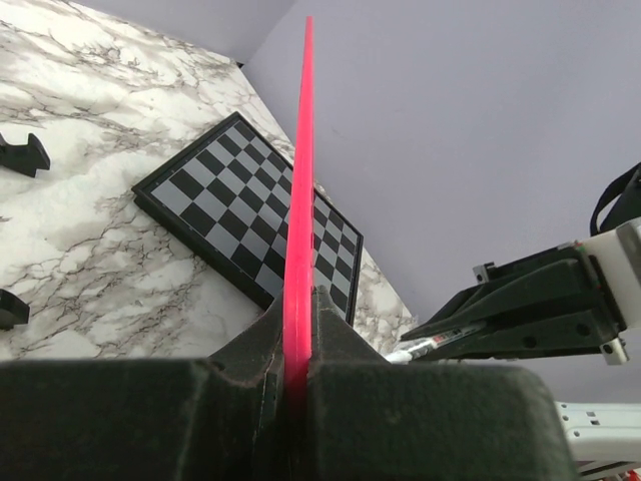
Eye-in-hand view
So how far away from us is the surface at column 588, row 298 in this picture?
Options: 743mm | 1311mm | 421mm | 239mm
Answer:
239mm
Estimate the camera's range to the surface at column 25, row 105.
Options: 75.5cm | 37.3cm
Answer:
37.3cm
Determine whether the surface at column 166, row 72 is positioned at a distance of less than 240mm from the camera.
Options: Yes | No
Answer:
No
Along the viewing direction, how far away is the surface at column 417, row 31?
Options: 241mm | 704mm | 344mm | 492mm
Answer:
704mm
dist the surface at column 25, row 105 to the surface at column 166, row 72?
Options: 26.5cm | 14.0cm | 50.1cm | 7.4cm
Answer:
26.5cm
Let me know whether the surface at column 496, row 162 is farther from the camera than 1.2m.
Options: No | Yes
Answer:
No
